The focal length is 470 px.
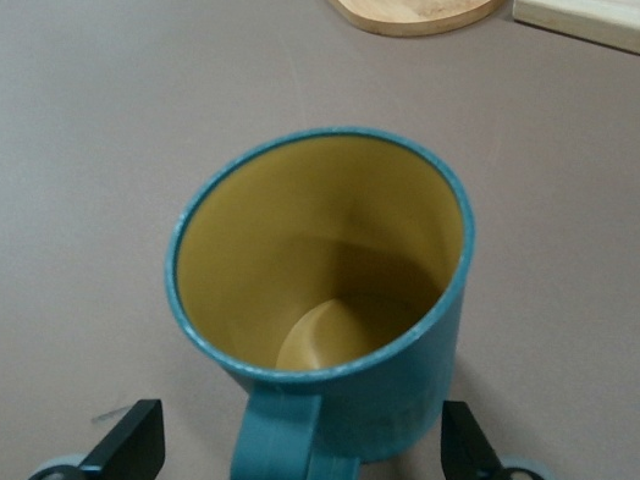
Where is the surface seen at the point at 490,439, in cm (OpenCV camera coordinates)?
(6.4, 7.5, 17.4)

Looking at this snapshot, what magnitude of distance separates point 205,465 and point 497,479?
4.96 inches

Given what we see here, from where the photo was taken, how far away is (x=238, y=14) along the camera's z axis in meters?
0.430

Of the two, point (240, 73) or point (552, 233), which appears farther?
point (240, 73)

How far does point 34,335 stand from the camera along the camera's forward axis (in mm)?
247

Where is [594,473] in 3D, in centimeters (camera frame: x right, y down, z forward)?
(9.6, 8.2, 16.1)

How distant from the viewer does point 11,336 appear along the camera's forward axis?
0.249 m

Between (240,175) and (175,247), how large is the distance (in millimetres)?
32

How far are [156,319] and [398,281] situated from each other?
12.3 centimetres

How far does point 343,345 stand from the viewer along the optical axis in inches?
7.95

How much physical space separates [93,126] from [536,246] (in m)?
0.318

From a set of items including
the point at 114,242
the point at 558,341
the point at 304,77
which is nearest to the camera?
the point at 558,341

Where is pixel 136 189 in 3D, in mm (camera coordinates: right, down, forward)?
(-117, -32, 304)

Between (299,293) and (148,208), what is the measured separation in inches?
5.38

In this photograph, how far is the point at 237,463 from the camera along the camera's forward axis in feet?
0.359

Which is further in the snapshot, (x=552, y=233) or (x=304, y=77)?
(x=304, y=77)

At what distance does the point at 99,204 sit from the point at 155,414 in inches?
7.68

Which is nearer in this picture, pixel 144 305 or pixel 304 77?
pixel 144 305

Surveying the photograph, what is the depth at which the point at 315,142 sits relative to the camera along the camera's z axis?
0.158 m

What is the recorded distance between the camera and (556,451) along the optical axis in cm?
16.7

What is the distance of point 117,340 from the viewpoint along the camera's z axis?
234 mm

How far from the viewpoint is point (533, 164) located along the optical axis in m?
0.255

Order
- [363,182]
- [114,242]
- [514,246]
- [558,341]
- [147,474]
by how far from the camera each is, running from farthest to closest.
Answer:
[114,242] > [514,246] > [558,341] > [363,182] > [147,474]
